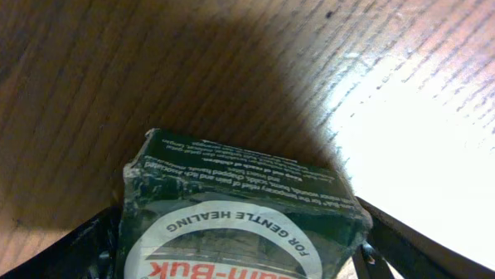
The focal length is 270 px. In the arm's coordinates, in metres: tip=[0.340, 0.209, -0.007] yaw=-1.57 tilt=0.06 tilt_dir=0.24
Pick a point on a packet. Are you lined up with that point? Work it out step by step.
Packet: pixel (240, 213)
Spot straight below the gripper: (226, 227)
Gap right in the image ≈ 0.004 m
Gap up in the image ≈ 0.021 m
Image right, in the arm's axes = (cos(yaw), sin(yaw)) = (cos(-1.57), sin(-1.57)) = (0.001, -1.000)
Image up, in the arm's axes = (-sin(yaw), cos(yaw)) = (1.000, 0.001)
Move = gap right · image right + gap up · image up = 0.004 · (0.001, -1.000) + 0.021 · (1.000, 0.001) = (0.021, -0.004) m
Goal = tip + move = (0.340, 0.209) + (0.021, -0.004) = (0.361, 0.205) m
Distance to move = √(0.021² + (-0.004)²) = 0.021 m
Lined up (within 0.02 m)? 0.021 ≥ 0.02, so no
